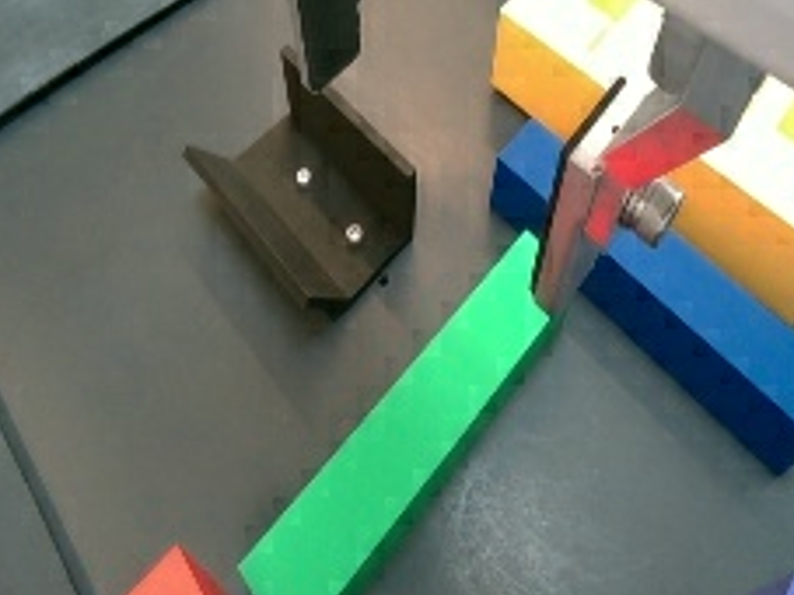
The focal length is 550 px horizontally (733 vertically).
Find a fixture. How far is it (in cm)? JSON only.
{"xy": [316, 204], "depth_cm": 35.9}
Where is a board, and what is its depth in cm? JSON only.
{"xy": [578, 36], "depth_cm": 35.9}
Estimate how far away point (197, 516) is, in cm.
28.0
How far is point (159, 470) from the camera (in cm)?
29.0
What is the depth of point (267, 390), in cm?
31.0
